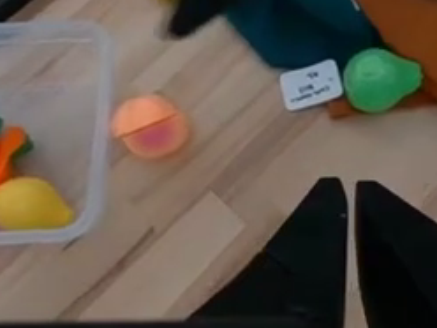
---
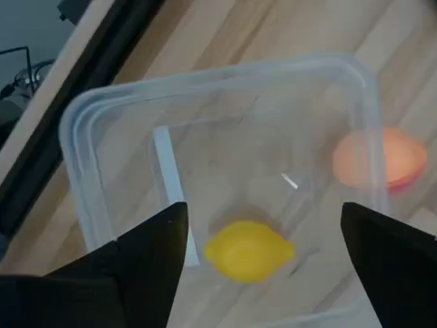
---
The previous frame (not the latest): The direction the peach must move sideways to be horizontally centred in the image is right.
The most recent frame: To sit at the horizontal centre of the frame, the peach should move left.
